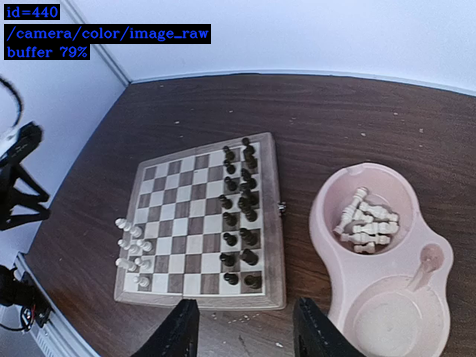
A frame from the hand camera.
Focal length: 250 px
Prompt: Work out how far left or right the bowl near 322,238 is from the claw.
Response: Best guess: 0.097 metres to the right.

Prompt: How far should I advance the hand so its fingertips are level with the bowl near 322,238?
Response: The bowl near 322,238: 0.178 metres.

